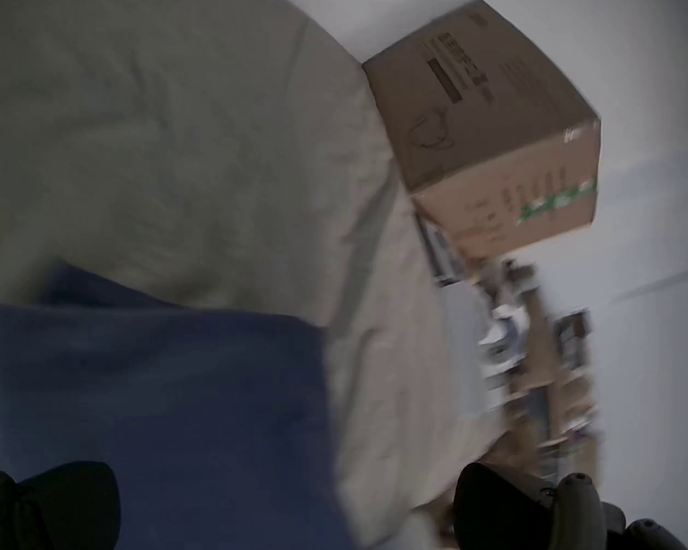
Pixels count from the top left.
Seen from the camera, the point at x=61, y=373 lies at a depth of 9.5 centimeters.
The range from the camera to the point at x=252, y=225 is 26.2 centimeters.
The picture puts the point at x=276, y=50 at a depth of 44.3 centimeters.
distance from the point at x=61, y=373 to the point at x=482, y=174 is roughly 75.4 centimeters
From where the picture was taken, the point at x=148, y=288 is about 16.7 centimeters away.
The range from the camera to the point at x=402, y=273 is 50.3 centimeters.
The distance from the camera to the point at x=482, y=174 is 64.3 centimeters.
